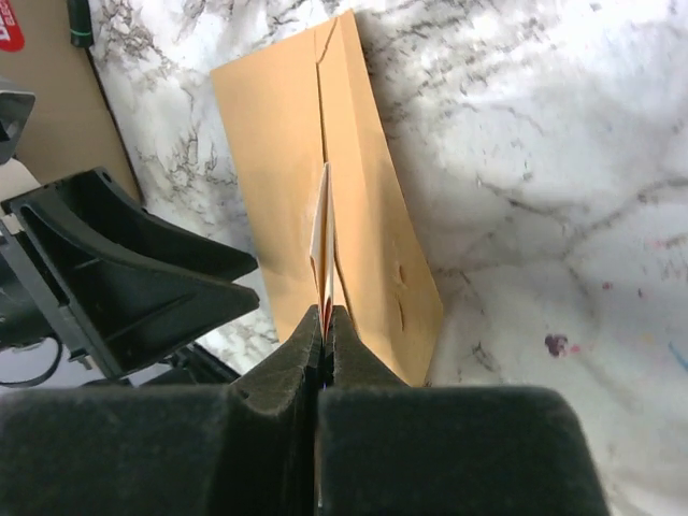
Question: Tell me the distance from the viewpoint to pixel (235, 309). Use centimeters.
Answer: 24.4

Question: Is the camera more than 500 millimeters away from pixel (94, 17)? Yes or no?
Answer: no

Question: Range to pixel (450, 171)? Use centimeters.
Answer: 15.8

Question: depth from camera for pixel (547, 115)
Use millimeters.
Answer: 126

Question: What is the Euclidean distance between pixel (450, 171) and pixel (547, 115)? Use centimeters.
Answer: 4.0

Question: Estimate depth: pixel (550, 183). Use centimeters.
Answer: 13.2

